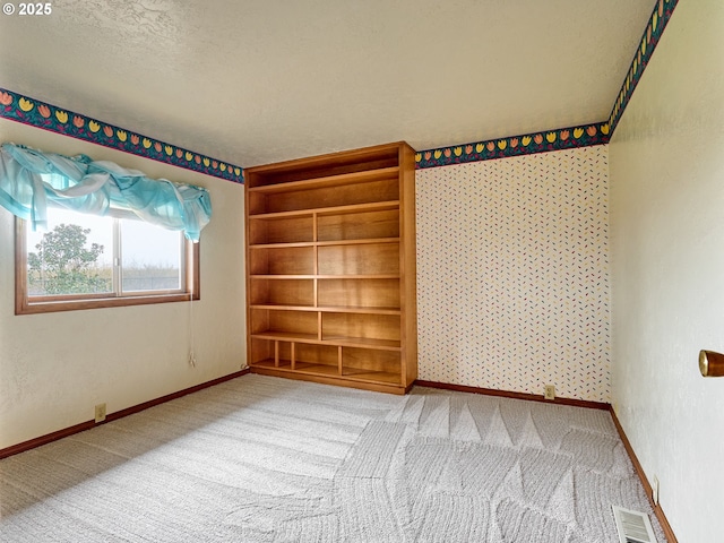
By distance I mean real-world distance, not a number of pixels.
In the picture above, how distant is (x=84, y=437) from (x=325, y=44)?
3059 mm

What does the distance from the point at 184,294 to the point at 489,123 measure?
3.20m

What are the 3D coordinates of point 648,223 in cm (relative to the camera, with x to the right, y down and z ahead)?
(148, -25, 181)

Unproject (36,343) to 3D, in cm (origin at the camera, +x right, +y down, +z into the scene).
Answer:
(-221, 49, 237)

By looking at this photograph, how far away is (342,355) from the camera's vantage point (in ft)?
12.2

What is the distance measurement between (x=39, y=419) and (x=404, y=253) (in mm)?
3021

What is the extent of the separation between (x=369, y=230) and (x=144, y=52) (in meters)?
2.38

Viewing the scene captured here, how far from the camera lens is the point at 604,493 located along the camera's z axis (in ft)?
6.01

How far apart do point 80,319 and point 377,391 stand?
2538mm

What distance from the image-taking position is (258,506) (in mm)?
1783

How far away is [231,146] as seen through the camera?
337 centimetres

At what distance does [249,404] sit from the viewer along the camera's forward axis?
315 cm

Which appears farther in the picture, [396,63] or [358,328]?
[358,328]

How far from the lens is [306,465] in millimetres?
2154

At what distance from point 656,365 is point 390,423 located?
1746 millimetres

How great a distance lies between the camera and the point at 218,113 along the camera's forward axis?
8.66ft

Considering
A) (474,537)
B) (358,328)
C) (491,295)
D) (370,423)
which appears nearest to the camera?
(474,537)

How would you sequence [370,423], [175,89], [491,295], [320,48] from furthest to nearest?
[491,295] → [370,423] → [175,89] → [320,48]

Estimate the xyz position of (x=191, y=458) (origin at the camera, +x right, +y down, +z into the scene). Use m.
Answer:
(-1.09, 1.20, 2.24)

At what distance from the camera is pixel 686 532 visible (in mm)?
1359

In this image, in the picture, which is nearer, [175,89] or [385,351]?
[175,89]

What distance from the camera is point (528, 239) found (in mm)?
3129
